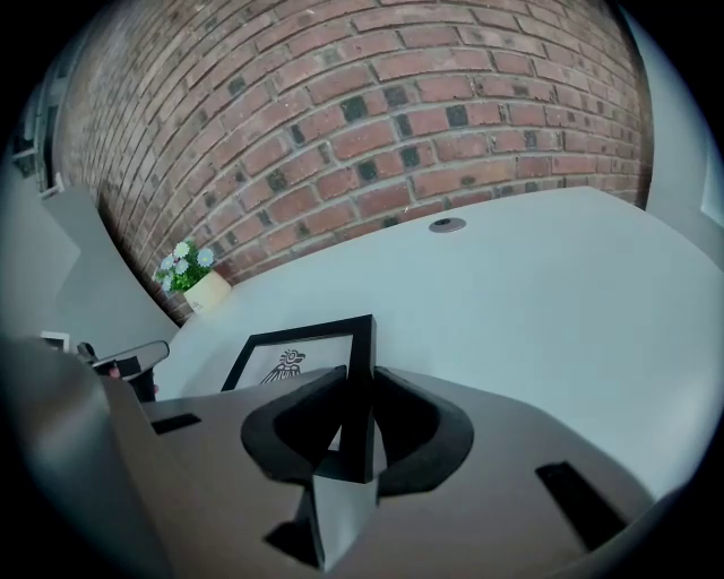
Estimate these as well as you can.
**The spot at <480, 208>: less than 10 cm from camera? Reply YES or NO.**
NO

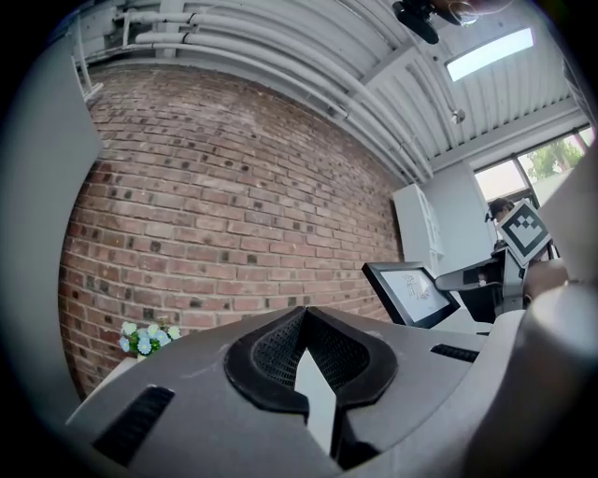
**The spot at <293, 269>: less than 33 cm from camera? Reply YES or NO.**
NO

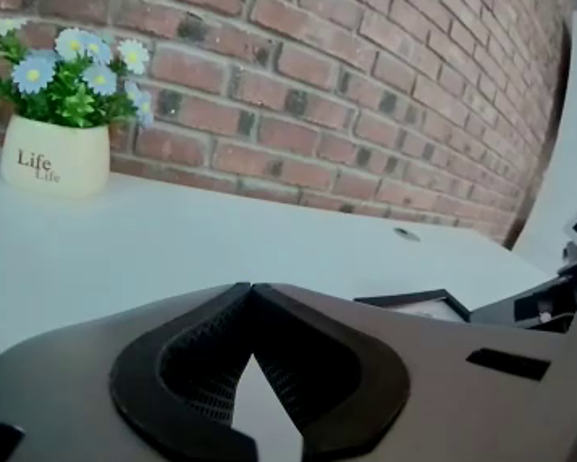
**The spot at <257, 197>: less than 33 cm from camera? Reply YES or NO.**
NO

